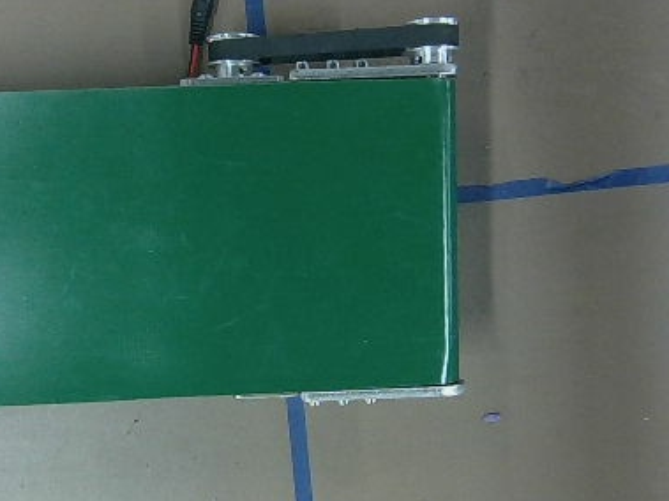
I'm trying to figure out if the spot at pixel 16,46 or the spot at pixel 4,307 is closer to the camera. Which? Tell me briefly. Going with the spot at pixel 4,307.
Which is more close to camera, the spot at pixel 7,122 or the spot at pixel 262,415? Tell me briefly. The spot at pixel 7,122, by the look of it.
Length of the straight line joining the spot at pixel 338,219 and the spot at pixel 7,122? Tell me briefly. My estimate is 16.0 cm.
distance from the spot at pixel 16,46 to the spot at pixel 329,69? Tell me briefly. Somewhere around 17.9 cm.
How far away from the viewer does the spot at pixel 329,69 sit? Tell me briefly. It's 39.0 cm away.
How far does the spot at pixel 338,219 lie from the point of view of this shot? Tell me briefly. Close to 39.2 cm.
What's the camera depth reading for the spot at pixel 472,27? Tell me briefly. It's about 46.5 cm away.
